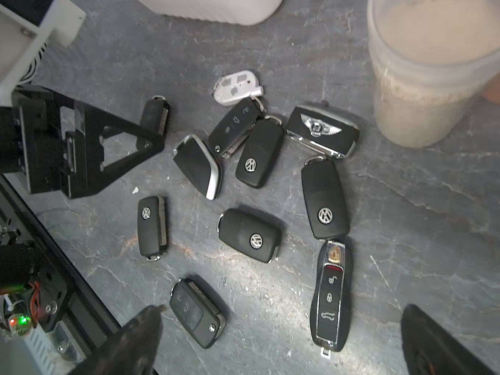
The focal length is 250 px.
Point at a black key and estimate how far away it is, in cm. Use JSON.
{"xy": [265, 139], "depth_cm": 24.3}
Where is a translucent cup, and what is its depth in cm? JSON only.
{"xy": [456, 8], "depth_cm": 11.5}
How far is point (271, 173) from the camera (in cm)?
25.2
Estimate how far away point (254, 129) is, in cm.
24.8
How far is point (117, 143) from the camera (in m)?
0.351
